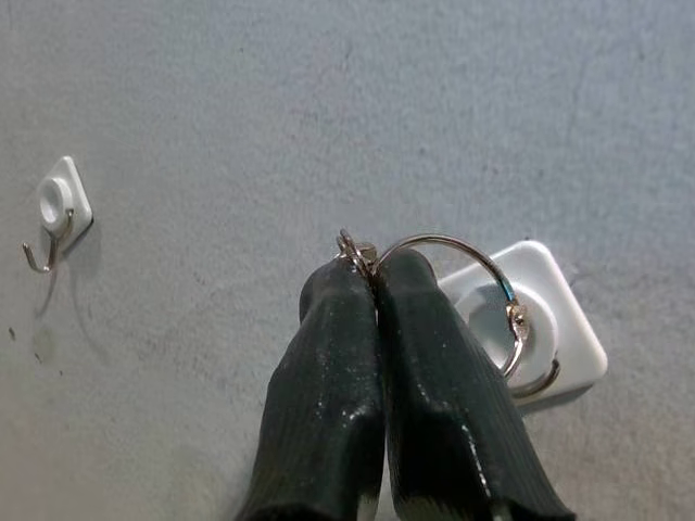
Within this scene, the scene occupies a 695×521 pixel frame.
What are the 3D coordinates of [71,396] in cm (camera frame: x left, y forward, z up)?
(15.1, 24.3, -7.7)

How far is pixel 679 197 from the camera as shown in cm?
8.9

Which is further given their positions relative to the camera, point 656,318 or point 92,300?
point 92,300

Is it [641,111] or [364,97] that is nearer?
[641,111]

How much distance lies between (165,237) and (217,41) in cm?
8.0

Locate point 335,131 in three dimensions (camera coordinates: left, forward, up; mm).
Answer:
(3, 133, 38)

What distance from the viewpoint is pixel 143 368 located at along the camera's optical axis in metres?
0.203

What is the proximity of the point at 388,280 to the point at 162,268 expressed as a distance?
12.4 centimetres

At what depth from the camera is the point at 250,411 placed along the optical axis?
0.543 ft

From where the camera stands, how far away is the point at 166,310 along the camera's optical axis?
7.46 inches

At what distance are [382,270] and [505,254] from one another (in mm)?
30

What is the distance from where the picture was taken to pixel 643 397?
96 mm

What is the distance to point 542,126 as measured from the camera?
101mm

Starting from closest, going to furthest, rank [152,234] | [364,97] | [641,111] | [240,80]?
1. [641,111]
2. [364,97]
3. [240,80]
4. [152,234]

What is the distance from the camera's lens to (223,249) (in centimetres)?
16.7

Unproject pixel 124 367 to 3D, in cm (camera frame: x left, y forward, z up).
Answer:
(10.6, 21.1, -5.3)

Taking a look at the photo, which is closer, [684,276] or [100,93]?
[684,276]

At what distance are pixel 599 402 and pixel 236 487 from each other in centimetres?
13.8

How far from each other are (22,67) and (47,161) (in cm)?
5.5

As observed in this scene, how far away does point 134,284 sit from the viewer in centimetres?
20.1

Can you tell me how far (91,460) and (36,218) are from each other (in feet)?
0.443

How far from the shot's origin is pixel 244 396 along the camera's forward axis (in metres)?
0.167

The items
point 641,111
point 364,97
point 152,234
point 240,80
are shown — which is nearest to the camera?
point 641,111
